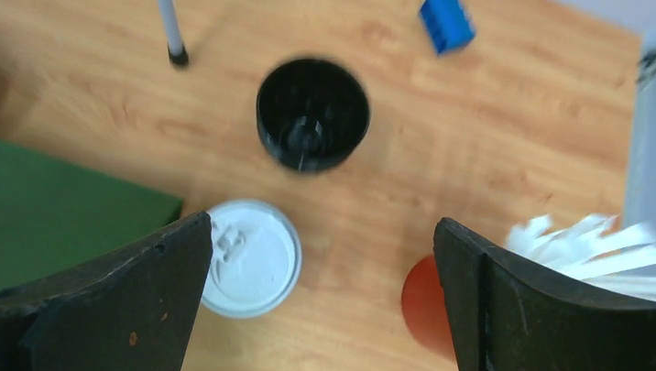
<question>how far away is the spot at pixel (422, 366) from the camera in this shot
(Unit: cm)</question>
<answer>It's roughly 40.9 cm from the lens.</answer>
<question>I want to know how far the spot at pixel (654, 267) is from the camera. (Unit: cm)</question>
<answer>The depth is 47.1 cm.</answer>
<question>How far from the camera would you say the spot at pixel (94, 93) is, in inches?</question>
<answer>It's about 15.9 in away.</answer>
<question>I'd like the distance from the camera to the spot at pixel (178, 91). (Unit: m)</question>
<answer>0.418 m.</answer>
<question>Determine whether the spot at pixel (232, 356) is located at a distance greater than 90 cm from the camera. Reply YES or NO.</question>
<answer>NO</answer>
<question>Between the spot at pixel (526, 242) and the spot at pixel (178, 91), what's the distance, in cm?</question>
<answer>Looks like 36.0 cm.</answer>
